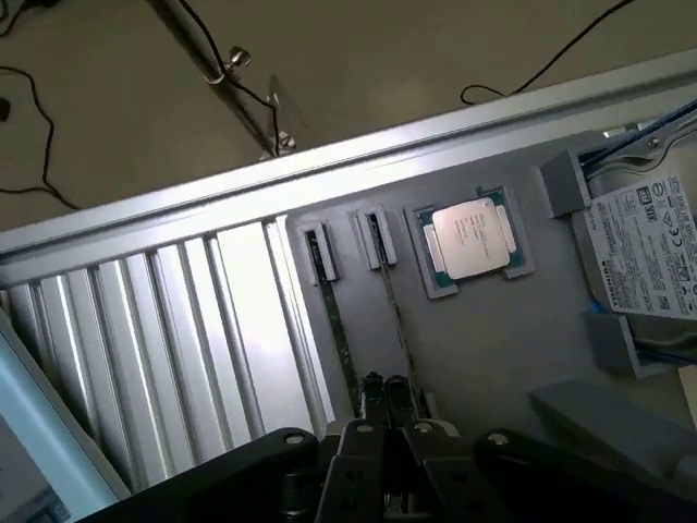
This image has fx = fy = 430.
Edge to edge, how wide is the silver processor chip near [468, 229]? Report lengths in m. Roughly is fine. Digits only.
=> 0.04
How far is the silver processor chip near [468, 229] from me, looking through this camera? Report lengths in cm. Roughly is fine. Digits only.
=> 25
